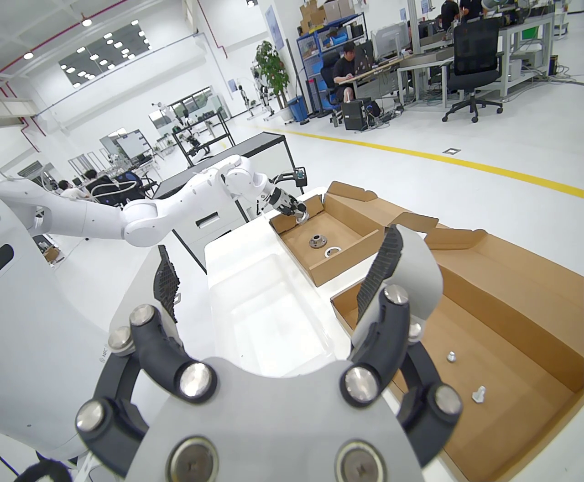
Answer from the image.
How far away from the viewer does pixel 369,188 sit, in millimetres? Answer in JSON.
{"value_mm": 2194}

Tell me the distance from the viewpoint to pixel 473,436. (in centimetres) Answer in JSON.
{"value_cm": 26}

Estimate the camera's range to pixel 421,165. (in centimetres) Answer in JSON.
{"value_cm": 215}

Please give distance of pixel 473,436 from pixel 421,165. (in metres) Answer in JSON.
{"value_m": 2.42}

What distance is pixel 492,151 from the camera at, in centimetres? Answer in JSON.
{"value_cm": 189}

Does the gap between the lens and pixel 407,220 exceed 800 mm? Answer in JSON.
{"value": false}

